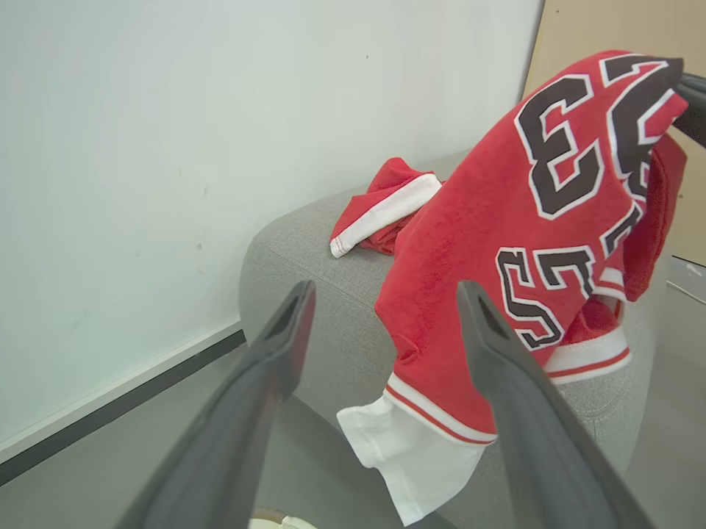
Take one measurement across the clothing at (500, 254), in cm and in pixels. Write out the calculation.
True span ≈ 16.1 cm
Opposite edges: (434, 195), (625, 365)
Span in pixels = √((625 - 434)² + (365 - 195)²) = 256 px
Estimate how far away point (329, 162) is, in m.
0.767
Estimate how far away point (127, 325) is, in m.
0.555
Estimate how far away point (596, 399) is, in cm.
33.3
